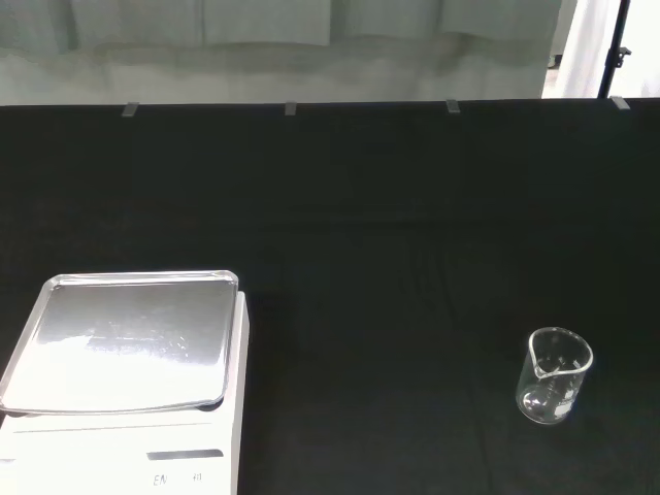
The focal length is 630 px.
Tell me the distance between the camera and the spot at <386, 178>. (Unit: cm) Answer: 89.0 centimetres
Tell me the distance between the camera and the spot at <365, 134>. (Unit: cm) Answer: 98.4 centimetres
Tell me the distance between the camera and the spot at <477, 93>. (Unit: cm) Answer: 108.5 centimetres
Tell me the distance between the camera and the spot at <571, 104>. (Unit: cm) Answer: 106.1 centimetres
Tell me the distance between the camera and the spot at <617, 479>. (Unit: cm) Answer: 54.3 centimetres
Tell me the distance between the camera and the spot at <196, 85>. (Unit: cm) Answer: 106.4 centimetres
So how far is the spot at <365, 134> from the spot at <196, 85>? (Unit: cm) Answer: 30.7 centimetres
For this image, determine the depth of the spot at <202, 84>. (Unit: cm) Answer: 106.3 centimetres
